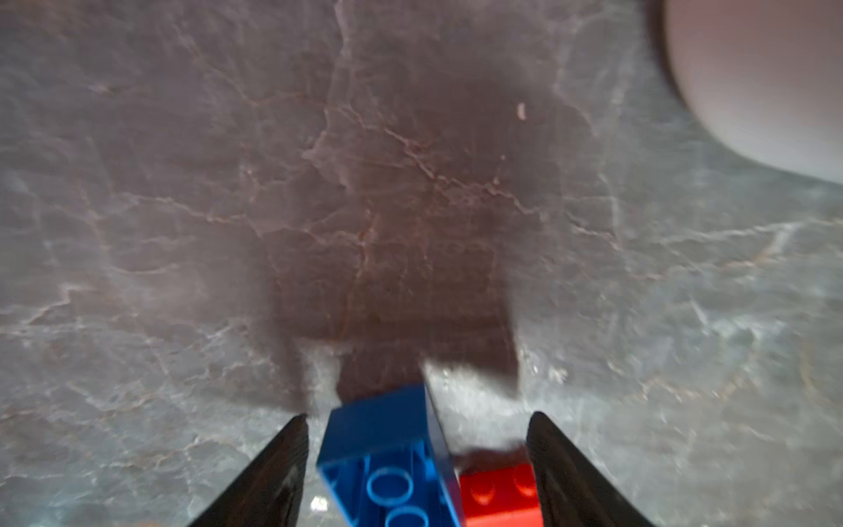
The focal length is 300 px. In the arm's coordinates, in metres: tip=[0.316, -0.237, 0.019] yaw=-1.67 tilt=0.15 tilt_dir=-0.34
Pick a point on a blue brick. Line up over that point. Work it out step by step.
Blue brick: pixel (379, 438)
Where the gripper would land: (415, 433)
Error right in the image ~ -0.011 m
Error up in the image ~ 0.009 m
Image right, in the arm's axes = (cos(yaw), sin(yaw)) = (cos(-1.67), sin(-1.67)) = (-0.099, -0.995)
Image up, in the arm's axes = (-sin(yaw), cos(yaw)) = (0.995, -0.099)
Move = error right * image right + error up * image up = -0.011 * (-0.099, -0.995) + 0.009 * (0.995, -0.099) = (0.010, 0.010) m
Goal = tip + move = (0.316, -0.237) + (0.010, 0.010) = (0.326, -0.227) m
Length of the move = sqrt(0.010**2 + 0.010**2) = 0.014 m
Lined up to begin with (within 0.02 m)? 0.014 < 0.02, so yes
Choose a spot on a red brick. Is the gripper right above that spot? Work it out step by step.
Red brick: pixel (497, 488)
Where the gripper would land: (415, 433)
Error right in the image ~ 0.030 m
Error up in the image ~ -0.029 m
Image right, in the arm's axes = (cos(yaw), sin(yaw)) = (cos(-1.67), sin(-1.67)) = (-0.099, -0.995)
Image up, in the arm's axes = (-sin(yaw), cos(yaw)) = (0.995, -0.099)
Move = error right * image right + error up * image up = 0.030 * (-0.099, -0.995) + (-0.029) * (0.995, -0.099) = (-0.032, -0.027) m
Goal = tip + move = (0.316, -0.237) + (-0.032, -0.027) = (0.284, -0.264) m
Length of the move = sqrt((-0.032)**2 + (-0.027)**2) = 0.042 m
Lined up (within 0.02 m)? 0.042 >= 0.02, so no
